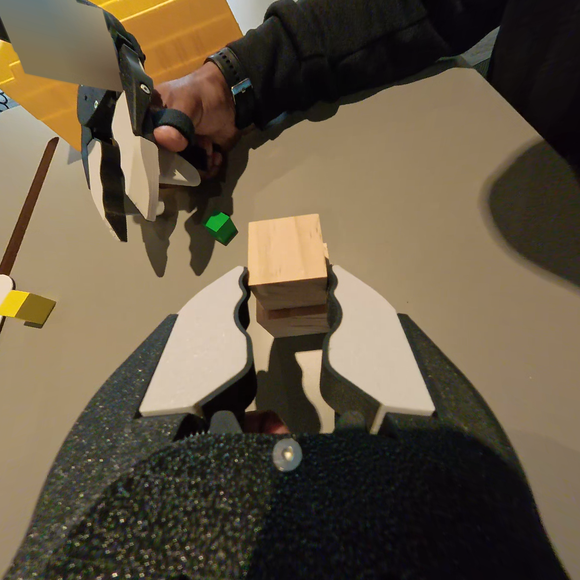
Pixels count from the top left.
Operator: From the camera's point of view, is the surface at (x=16, y=363) more than 0.1 m away?
Robot: Yes.
Operator: The surface at (x=426, y=202) vs the surface at (x=55, y=263): is the first one nearer the camera?
Robot: Yes.
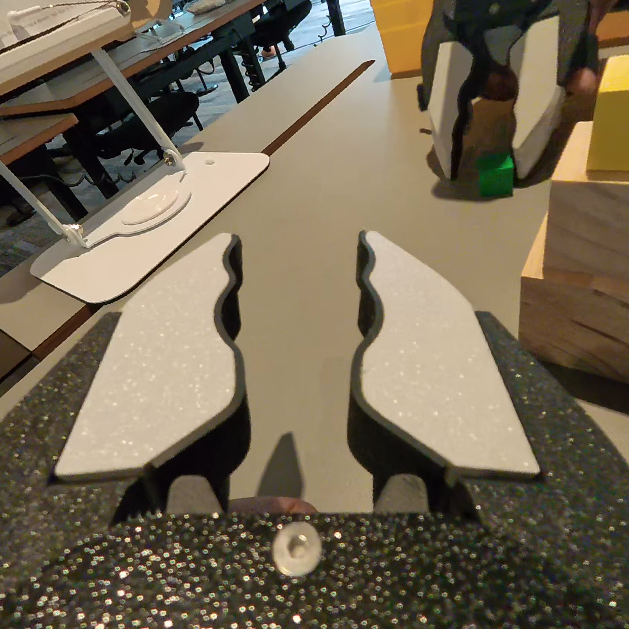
Operator: From the camera's point of view, is the surface at (x=589, y=62) more than 0.1 m away?
Robot: Yes.
Operator: The surface at (x=573, y=117) vs the surface at (x=131, y=141): is the first one nearer the camera?
Robot: Yes.
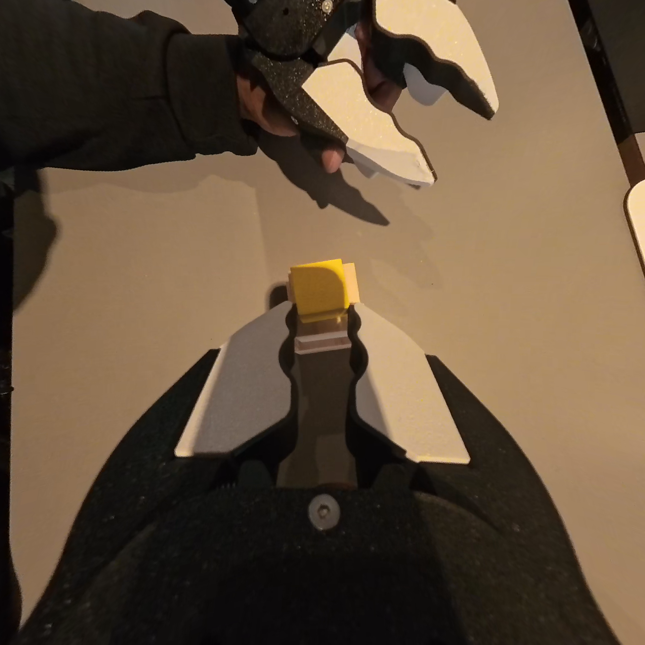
Operator: From the camera's point of view, is the surface at (x=584, y=219) more than 0.2 m away?
Robot: Yes.
